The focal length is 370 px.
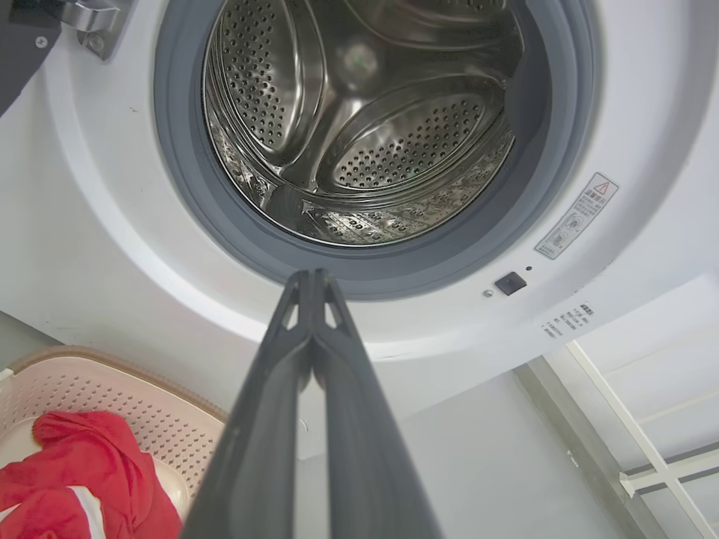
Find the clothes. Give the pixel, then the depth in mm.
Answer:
(81,478), 338 mm

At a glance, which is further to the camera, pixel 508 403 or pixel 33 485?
pixel 508 403

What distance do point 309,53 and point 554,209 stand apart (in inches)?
18.67

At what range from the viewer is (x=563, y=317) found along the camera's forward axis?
1.278ft

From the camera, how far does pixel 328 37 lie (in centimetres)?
58.0

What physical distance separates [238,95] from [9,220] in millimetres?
440

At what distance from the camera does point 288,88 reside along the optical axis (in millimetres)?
635

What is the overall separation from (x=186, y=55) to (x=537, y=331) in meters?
0.41

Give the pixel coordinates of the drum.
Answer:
(366,127)

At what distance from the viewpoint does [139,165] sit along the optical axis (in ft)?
1.03

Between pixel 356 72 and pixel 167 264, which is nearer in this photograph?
pixel 167 264

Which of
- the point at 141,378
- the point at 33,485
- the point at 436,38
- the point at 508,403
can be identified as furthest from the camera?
the point at 508,403

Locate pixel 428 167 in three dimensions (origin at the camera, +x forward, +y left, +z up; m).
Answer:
(0.743, -0.135, 0.203)

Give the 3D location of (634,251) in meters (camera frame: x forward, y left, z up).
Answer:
(0.340, -0.238, 0.016)

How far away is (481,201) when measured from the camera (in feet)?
1.27

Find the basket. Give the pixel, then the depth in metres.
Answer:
(66, 377), 0.374 metres

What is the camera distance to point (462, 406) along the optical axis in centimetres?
118.6

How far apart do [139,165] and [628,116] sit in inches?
15.84

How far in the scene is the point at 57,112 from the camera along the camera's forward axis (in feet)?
0.87

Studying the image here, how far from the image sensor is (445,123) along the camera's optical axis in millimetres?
691
